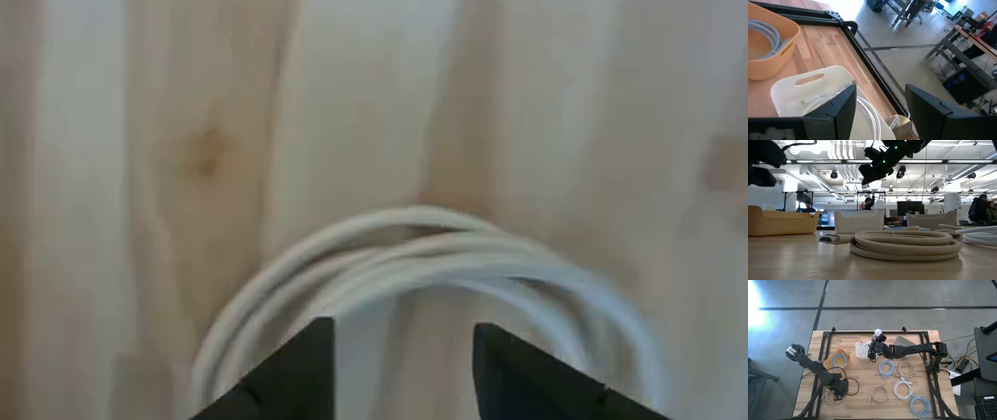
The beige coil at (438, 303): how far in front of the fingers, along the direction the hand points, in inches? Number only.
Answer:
2.3
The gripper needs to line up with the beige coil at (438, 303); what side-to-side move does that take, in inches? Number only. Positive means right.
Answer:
0.6
